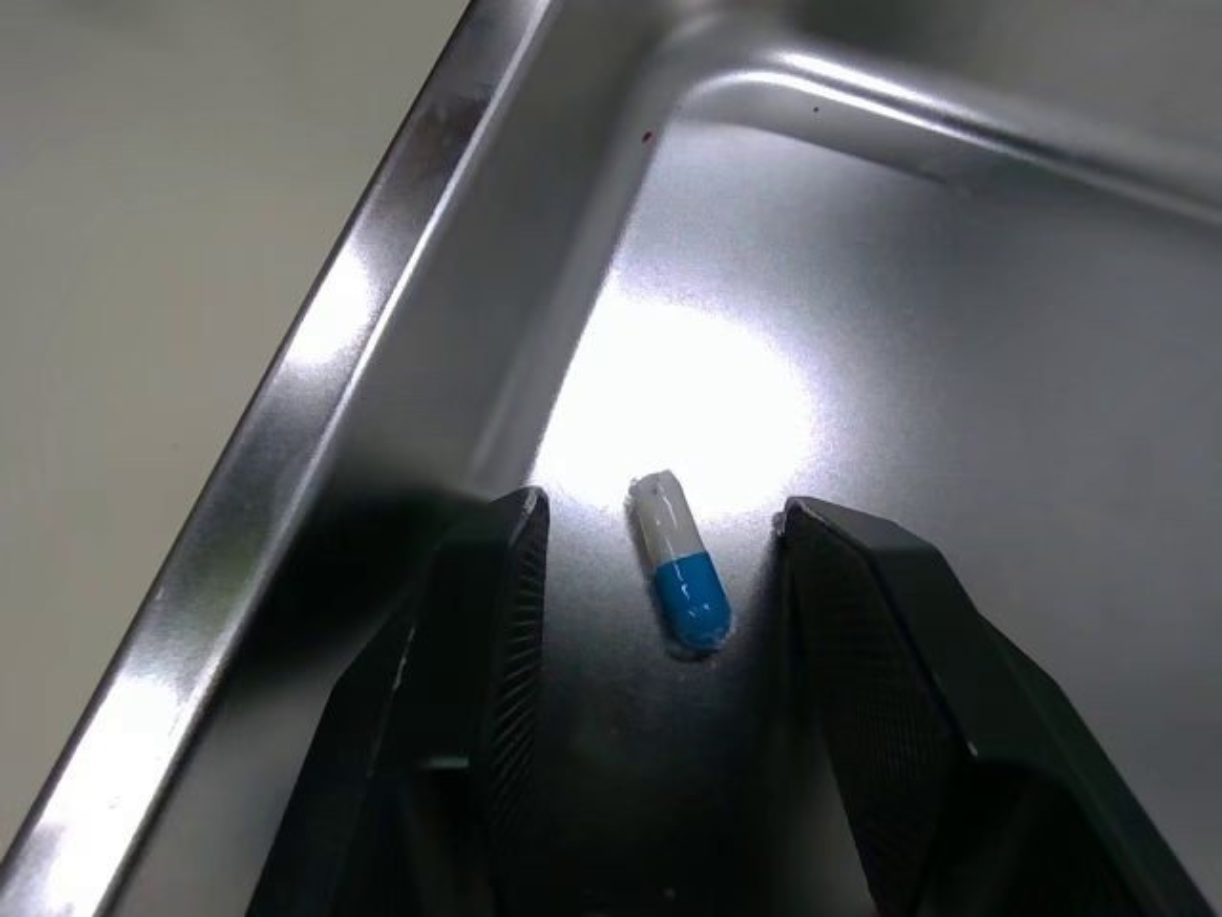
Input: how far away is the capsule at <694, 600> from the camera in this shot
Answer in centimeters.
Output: 9.9
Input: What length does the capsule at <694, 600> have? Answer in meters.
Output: 0.026
